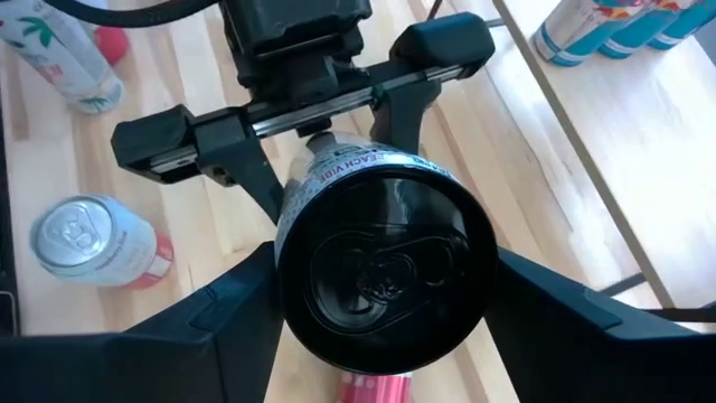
the depth at the spot at x=182, y=65, in centimetres?
Looking through the camera, the spot at x=182, y=65 is about 43.6 centimeters away.

How far away does the spot at x=615, y=103 sit from the point where this was shot, in centimetres?
The spot at x=615, y=103 sits 33.0 centimeters from the camera.

Report the depth value at the spot at x=288, y=239. In centimetres, please.
The spot at x=288, y=239 sits 8.8 centimeters from the camera.

